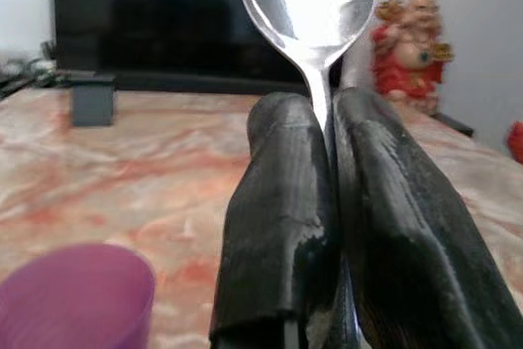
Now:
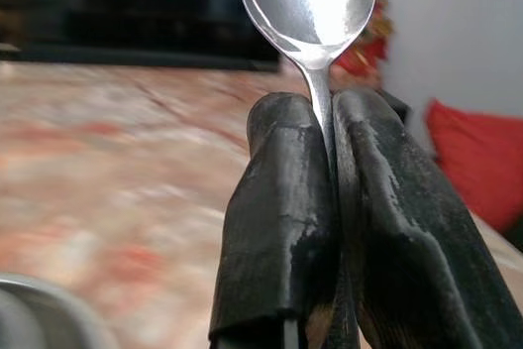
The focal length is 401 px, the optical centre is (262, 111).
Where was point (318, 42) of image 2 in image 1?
moved
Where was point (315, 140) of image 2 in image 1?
on the gripper
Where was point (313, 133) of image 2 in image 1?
on the gripper
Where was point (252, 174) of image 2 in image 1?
on the gripper
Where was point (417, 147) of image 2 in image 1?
on the gripper
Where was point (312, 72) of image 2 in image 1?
moved
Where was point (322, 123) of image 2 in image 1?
moved
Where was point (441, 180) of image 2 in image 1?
on the gripper
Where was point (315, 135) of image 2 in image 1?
on the gripper
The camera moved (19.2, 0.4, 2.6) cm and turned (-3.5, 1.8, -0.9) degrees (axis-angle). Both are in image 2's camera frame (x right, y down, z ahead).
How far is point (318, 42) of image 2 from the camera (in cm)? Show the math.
In image 1: it moved, so can't triangulate
Depth: about 11.1 cm
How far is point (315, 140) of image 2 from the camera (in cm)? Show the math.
In image 1: it moves with the camera, so can't triangulate
Depth: about 7.2 cm
